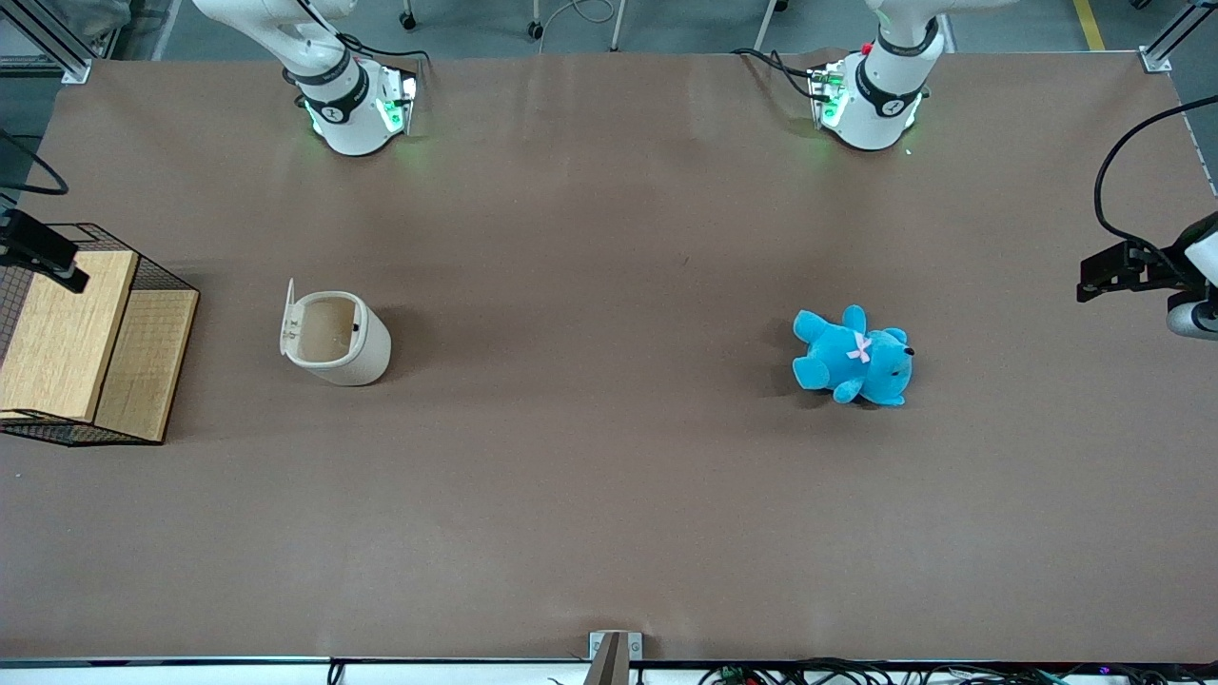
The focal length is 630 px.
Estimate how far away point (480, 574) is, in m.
1.005
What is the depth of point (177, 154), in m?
1.304
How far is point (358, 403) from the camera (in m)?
1.110
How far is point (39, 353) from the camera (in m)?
0.961
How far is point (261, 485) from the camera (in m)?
1.061
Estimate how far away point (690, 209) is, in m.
1.233
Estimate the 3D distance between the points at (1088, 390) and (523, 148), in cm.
113.0
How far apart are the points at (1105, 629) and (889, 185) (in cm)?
82.5
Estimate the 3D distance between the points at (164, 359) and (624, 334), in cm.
82.5
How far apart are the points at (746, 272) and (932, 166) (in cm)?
45.3
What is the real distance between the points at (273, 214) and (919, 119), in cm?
132.2
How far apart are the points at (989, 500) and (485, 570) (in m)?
0.828
